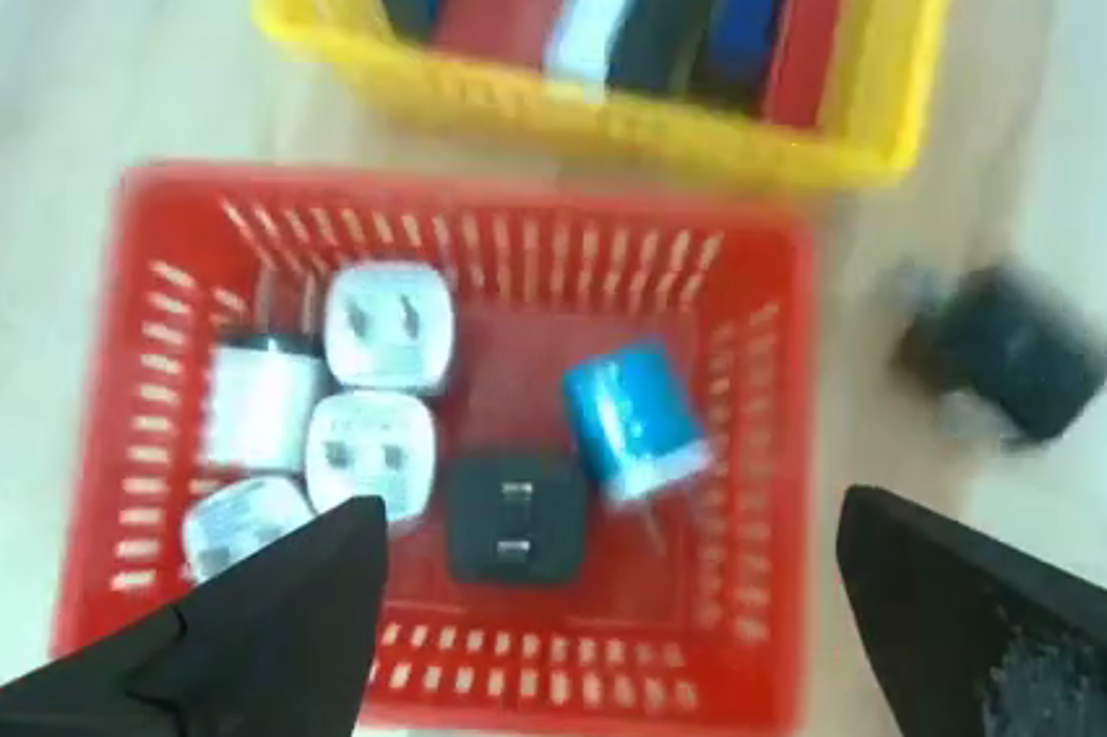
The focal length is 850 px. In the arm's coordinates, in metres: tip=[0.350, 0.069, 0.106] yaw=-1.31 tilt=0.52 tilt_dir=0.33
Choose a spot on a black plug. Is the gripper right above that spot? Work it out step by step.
Black plug: pixel (511, 522)
Going straight down, the gripper lands at: (605, 520)
Offset right in the picture ≈ -0.022 m
Offset up in the picture ≈ 0.000 m
Picture right, in the arm's axes = (cos(yaw), sin(yaw)) = (cos(-1.31), sin(-1.31)) = (0.258, -0.966)
Picture up, in the arm's axes = (-sin(yaw), cos(yaw)) = (0.966, 0.258)
Move = offset right × picture right + offset up × picture up = -0.022 × (0.258, -0.966) + 0.000 × (0.966, 0.258) = (-0.006, 0.021) m
Target = tip + move = (0.350, 0.069) + (-0.006, 0.021) = (0.344, 0.090) m
Length of the move = √((-0.006)² + 0.021²) = 0.022 m
Lined up (within 0.02 m)? 0.022 ≥ 0.02, so no
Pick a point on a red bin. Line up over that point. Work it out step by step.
Red bin: pixel (412, 579)
Going straight down, the gripper lands at: (605, 520)
Offset right in the picture ≈ -0.051 m
Offset up in the picture ≈ -0.015 m
Picture right, in the arm's axes = (cos(yaw), sin(yaw)) = (cos(-1.31), sin(-1.31)) = (0.258, -0.966)
Picture up, in the arm's axes = (-sin(yaw), cos(yaw)) = (0.966, 0.258)
Move = offset right × picture right + offset up × picture up = -0.051 × (0.258, -0.966) + (-0.015) × (0.966, 0.258) = (-0.028, 0.045) m
Target = tip + move = (0.350, 0.069) + (-0.028, 0.045) = (0.322, 0.114) m
Length of the move = √((-0.028)² + 0.045²) = 0.053 m
Lined up before the move (within 0.02 m)? 0.053 ≥ 0.02, so no
